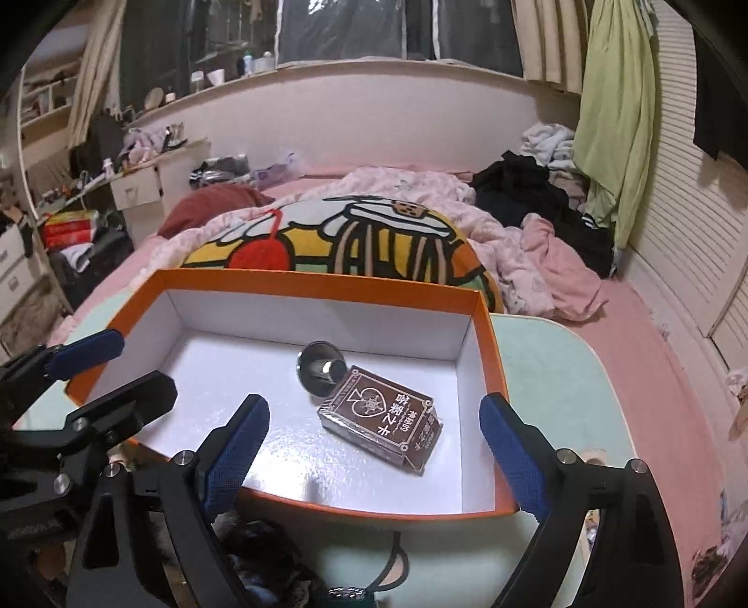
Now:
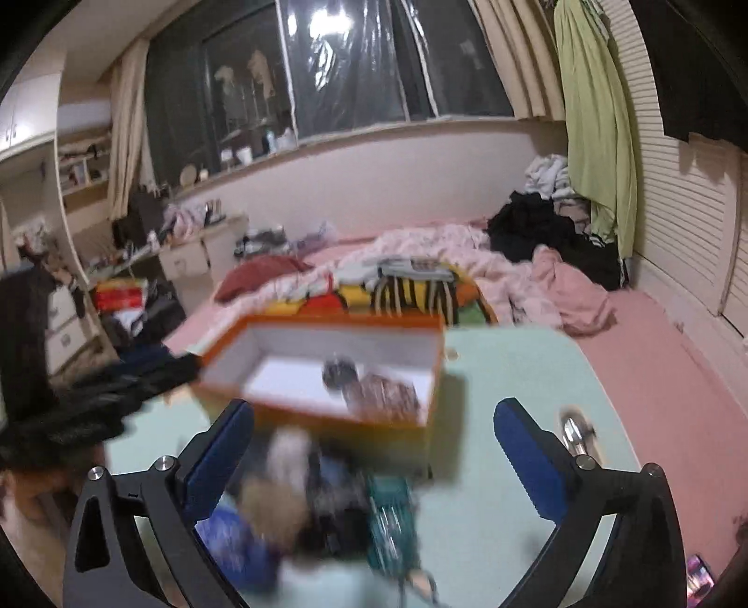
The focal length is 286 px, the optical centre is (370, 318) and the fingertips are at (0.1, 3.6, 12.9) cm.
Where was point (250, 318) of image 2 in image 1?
[166, 272]
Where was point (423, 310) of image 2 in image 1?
[404, 274]
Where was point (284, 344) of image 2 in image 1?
[211, 314]
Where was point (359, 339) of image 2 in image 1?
[311, 314]
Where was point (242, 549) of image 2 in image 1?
out of view
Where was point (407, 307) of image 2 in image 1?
[381, 267]
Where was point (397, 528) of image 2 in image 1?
out of view
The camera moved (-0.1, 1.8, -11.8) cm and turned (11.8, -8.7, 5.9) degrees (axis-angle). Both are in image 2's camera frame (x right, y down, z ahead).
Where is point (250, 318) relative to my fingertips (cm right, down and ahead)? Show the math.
Same point in image 1: (166, 272)
Lens distortion: too large to triangulate
Estimated depth ≈ 33.3 cm
Right of the camera ≈ -14.9 cm
Down from the camera ≈ -0.1 cm
From the fingertips = (right, down, depth) − fingertips = (-14.9, -0.1, 33.3) − (0.1, 3.6, 12.9) = (-15.0, -3.7, 20.4) cm
Between the fingers? no
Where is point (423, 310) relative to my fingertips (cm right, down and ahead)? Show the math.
Same point in image 1: (404, 274)
Lens distortion: small
With the camera's turn undone = (404, 274) rotated by (-11.8, 8.7, -5.9) degrees = (447, 327)
Disparity in x = 447 − 423 = 24 px
Pixels from centre = 447 − 370 = 77 px
Depth = (focal length × move right − pixels from centre × move ahead) / disparity = (286 × (-0.1) − 77 × (-11.8)) / 24 = (-28.6 − (-908.6)) / 24 = 880 / 24 = 36.7 cm
Right of the camera = (x − centre x) × depth / focal length = (423 − 370) × 36.7 / 286 = 6.8 cm
Down from the camera = (y − centre y) × depth / focal length = (310 − 318) × 36.7 / 286 = -1.0 cm
From the fingertips = (right, down, depth) − fingertips = (6.8, -1.0, 36.7) − (0.1, 3.6, 12.9) = (6.7, -4.6, 23.8) cm
Between the fingers? no
